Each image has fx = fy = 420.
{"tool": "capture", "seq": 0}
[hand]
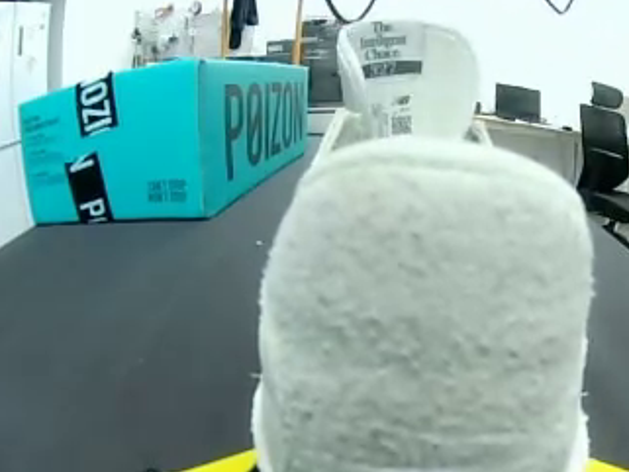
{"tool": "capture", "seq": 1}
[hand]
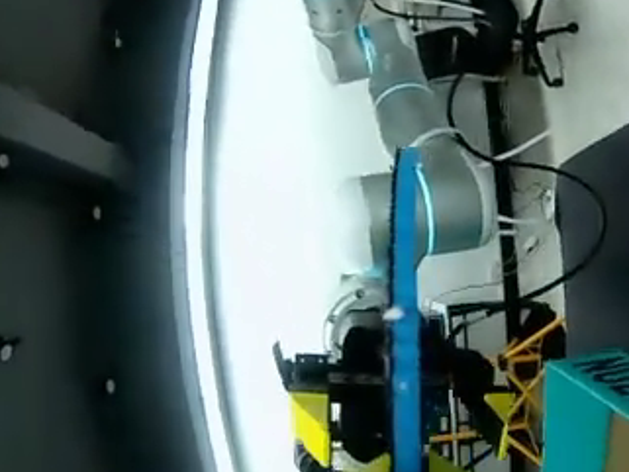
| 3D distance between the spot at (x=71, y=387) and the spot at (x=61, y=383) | 10.4 centimetres |
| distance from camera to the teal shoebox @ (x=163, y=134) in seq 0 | 37.7 centimetres |
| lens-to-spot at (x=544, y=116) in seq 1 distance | 231.6 centimetres |
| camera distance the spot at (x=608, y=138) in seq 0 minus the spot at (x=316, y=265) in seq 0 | 194.9 centimetres |
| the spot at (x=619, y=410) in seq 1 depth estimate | 34.9 centimetres |
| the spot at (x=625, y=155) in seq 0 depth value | 201.3 centimetres |
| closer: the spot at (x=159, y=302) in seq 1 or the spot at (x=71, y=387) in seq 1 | The spot at (x=71, y=387) in seq 1 |
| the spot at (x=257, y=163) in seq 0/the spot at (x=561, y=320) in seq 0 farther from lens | The spot at (x=257, y=163) in seq 0 |
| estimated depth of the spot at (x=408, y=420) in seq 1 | 8.7 centimetres |
